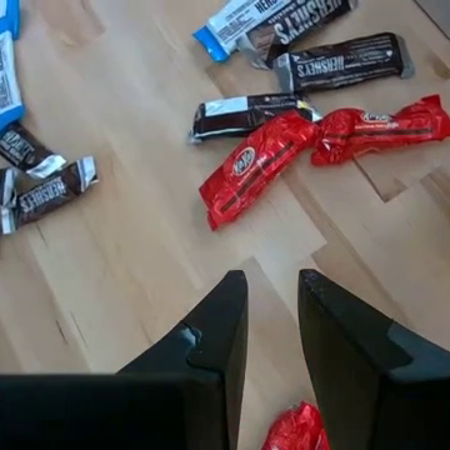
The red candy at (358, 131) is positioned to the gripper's right.
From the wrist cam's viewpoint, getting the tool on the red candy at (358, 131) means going up.
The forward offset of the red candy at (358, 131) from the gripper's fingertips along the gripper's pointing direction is 15.1 centimeters.
